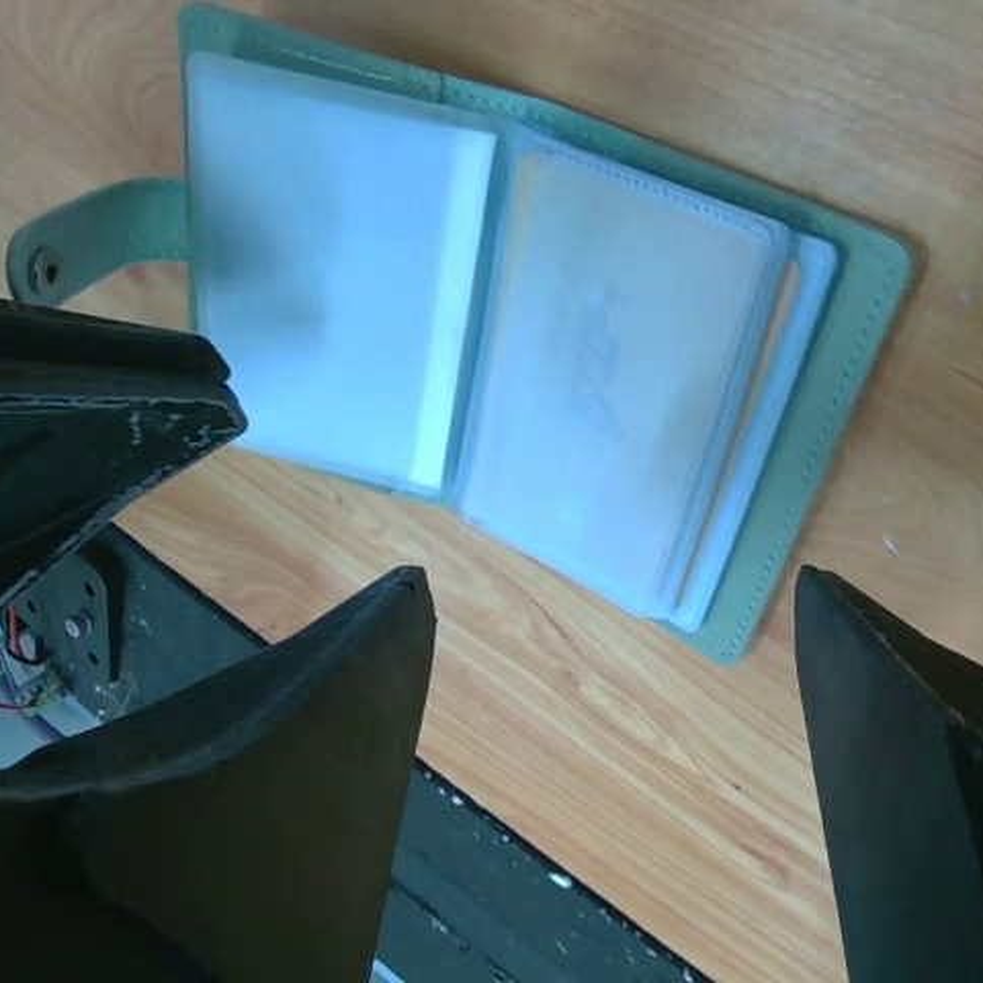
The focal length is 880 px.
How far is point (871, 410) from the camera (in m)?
0.171
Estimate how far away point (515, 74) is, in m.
0.181
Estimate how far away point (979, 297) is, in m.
0.153
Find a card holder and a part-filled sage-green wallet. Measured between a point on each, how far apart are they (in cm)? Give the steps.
Card holder: pixel (117, 226), depth: about 19.8 cm
Part-filled sage-green wallet: pixel (545, 326), depth: about 18.7 cm
Offset in the image plane: about 10.2 cm
Depth offset = 19.8 - 18.7 = 1.1 cm
Total distance = sqrt(offset in the image plane^2 + depth offset^2) = sqrt(10.2^2 + 1.1^2) = 10.3 cm
